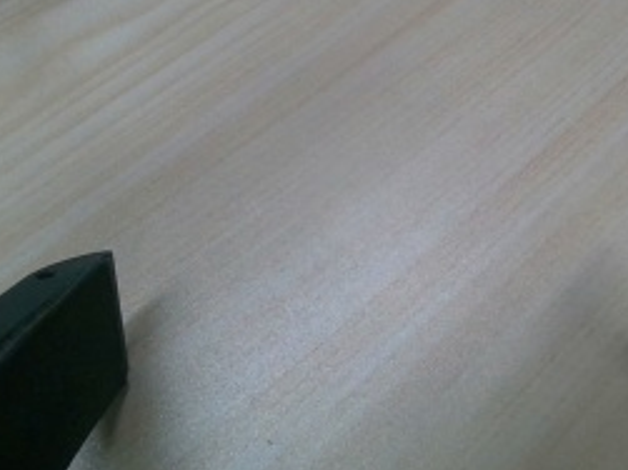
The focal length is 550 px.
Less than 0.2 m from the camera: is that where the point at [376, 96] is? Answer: yep
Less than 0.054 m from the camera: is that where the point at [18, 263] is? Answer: nope
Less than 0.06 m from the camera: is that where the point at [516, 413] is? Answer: nope
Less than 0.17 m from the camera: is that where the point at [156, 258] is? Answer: yep
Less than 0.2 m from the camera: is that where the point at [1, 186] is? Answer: yep
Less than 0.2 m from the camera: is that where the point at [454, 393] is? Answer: yep
